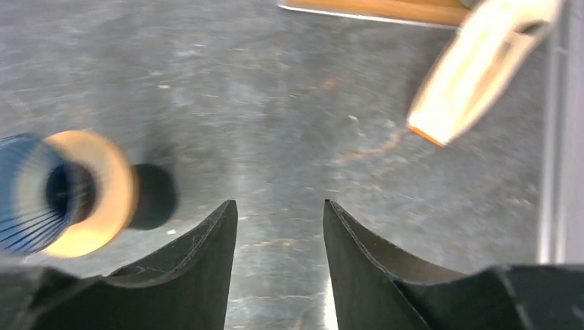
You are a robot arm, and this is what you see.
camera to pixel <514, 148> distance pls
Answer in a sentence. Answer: The distance from the camera to pixel <514, 148> is 40.7 cm.
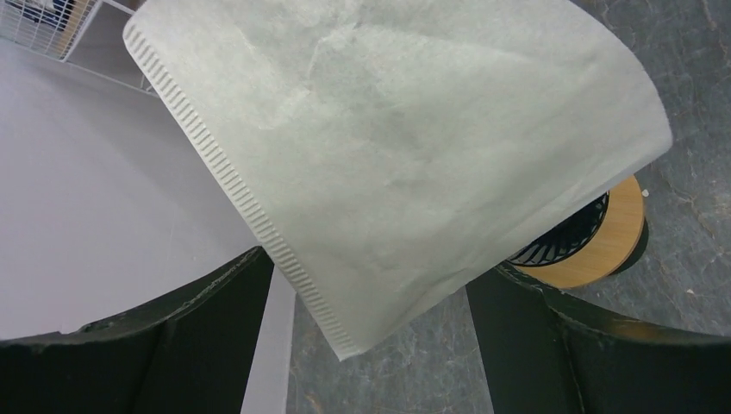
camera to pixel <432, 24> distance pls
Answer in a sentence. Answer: The distance from the camera to pixel <432, 24> is 9.1 cm.
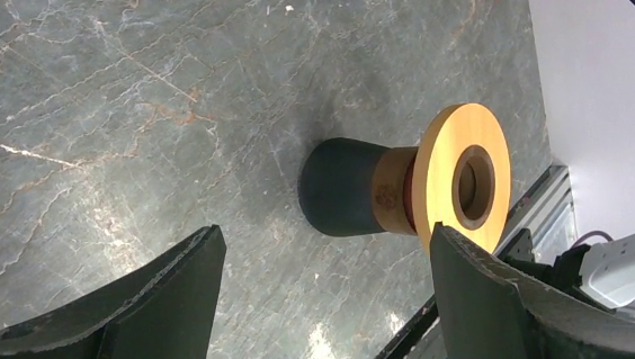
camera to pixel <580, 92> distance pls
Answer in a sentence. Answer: The distance from the camera to pixel <580, 92> is 79.7 cm.
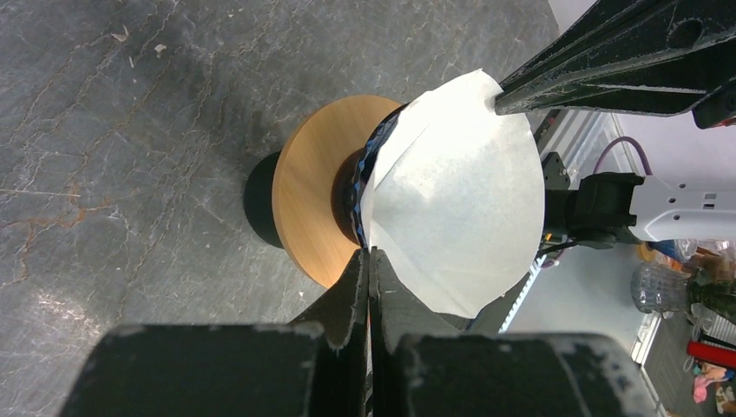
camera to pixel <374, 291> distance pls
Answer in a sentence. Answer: The distance from the camera to pixel <374, 291> is 9.9 cm.
